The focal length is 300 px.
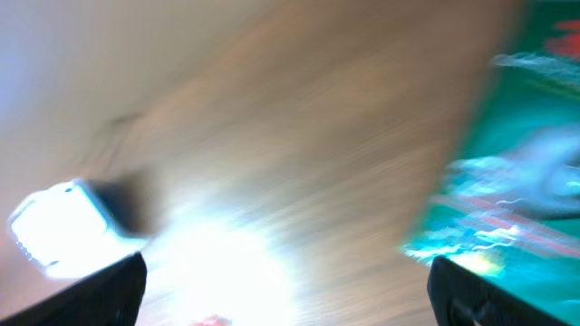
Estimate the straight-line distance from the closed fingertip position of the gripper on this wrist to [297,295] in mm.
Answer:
266

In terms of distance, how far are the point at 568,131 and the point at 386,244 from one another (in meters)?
0.176

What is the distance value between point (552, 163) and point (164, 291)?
464 millimetres

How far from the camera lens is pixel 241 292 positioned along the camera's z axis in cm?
36.4

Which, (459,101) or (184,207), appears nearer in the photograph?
(459,101)

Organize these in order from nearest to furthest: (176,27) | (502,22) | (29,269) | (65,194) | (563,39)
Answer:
(563,39) < (502,22) < (176,27) < (65,194) < (29,269)

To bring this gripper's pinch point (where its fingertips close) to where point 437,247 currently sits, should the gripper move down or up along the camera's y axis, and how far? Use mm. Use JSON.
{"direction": "down", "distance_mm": 43}

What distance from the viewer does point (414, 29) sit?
30.5cm

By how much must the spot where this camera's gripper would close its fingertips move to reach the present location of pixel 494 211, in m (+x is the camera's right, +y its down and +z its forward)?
(0.173, 0.007, 0.148)

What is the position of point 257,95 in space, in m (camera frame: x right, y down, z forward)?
(-0.038, -0.085, 0.378)

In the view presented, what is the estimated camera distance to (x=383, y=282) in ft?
0.973

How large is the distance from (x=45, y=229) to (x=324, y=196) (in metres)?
0.397

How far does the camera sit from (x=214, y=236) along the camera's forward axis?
388 millimetres

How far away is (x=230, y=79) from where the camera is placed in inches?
15.65

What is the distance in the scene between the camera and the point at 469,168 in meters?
0.254

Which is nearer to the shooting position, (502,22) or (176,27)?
(502,22)

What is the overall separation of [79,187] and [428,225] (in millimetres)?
433

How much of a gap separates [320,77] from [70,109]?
33.9cm

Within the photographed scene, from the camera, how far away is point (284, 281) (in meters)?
0.342

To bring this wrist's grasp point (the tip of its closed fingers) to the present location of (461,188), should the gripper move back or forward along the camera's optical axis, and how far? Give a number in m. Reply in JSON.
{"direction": "forward", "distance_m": 0.162}

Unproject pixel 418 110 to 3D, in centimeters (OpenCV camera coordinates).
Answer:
(13.3, -5.2, 29.7)

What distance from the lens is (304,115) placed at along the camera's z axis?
34.9 cm

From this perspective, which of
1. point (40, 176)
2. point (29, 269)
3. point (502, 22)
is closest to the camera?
point (502, 22)

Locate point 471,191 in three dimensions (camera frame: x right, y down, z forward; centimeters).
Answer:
(15.9, 2.6, 25.2)

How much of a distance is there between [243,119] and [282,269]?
192 mm

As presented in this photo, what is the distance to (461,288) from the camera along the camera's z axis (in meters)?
0.077

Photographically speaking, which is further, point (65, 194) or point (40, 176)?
point (40, 176)
